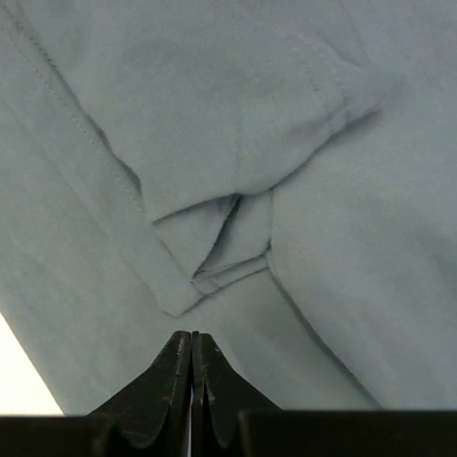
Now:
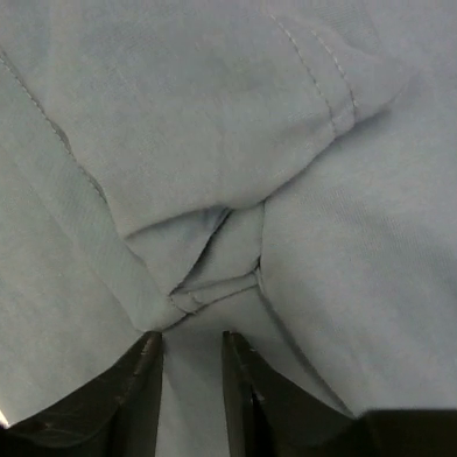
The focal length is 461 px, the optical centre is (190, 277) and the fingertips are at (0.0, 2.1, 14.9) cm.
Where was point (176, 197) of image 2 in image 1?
[200, 186]
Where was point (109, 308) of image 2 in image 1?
[138, 292]
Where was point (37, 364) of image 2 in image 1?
[78, 344]
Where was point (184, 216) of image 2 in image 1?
[205, 203]
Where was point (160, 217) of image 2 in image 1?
[185, 203]
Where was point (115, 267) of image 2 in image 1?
[144, 254]
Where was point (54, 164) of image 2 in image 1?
[91, 170]
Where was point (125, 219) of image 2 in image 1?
[155, 205]
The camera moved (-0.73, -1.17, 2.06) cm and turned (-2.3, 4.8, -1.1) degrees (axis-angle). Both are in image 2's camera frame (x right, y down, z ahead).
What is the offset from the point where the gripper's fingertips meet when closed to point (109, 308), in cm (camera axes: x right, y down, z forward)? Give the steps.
In image 1: (138, 292)
Lens distortion: small
Corrected for the turn = (138, 292) rotated by (2.3, -4.8, 1.1) degrees = (98, 272)
Parallax in y = 272 - 308 = -36 px
Pixels from centre = 272 - 277 = -5 px
Depth = (focal length · move down - pixels from centre · move ahead) / parallax = (461 · (-1.17) - (-5) · 2.06) / (-36) = (-539.37 - (-10.3)) / (-36) = -529.07 / (-36) = 14.7 cm
Right of the camera = (x - centre x) · depth / focal length = (109 - 190) · 14.7 / 461 = -2.6 cm
Down from the camera = (y - centre y) · depth / focal length = (308 - 277) · 14.7 / 461 = 1.0 cm
From the fingertips = (right, down, depth) - fingertips = (-2.6, 1.0, 14.7) - (0.0, 2.1, 14.9) = (-2.6, -1.1, -0.2) cm
Would closing now pinch that exact spot? maybe
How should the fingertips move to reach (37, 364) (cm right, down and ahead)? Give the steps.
In image 1: (78, 344)
Lens distortion: small
Corrected for the turn = (78, 344) rotated by (2.3, -4.8, 1.1) degrees = (36, 324)
Parallax in y = 324 - 364 = -40 px
Pixels from centre = 324 - 277 = 47 px
Depth = (focal length · move down - pixels from centre · move ahead) / parallax = (461 · (-1.17) - 47 · 2.06) / (-40) = (-539.37 - 96.82) / (-40) = -636.19 / (-40) = 15.9 cm
Right of the camera = (x - centre x) · depth / focal length = (37 - 190) · 15.9 / 461 = -5.3 cm
Down from the camera = (y - centre y) · depth / focal length = (364 - 277) · 15.9 / 461 = 3.0 cm
From the fingertips = (right, down, depth) - fingertips = (-5.3, 3.0, 15.9) - (0.0, 2.1, 14.9) = (-5.3, 0.9, 1.0) cm
Would closing now pinch that exact spot? no
